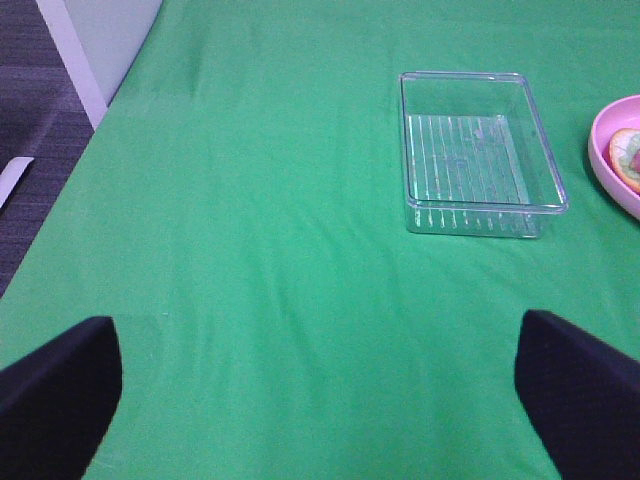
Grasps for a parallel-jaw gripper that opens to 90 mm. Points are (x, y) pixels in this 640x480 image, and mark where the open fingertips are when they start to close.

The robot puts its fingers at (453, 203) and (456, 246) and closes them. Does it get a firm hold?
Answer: Yes

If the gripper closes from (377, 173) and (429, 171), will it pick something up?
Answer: Yes

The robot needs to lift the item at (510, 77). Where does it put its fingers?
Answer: [[390, 150], [412, 150]]

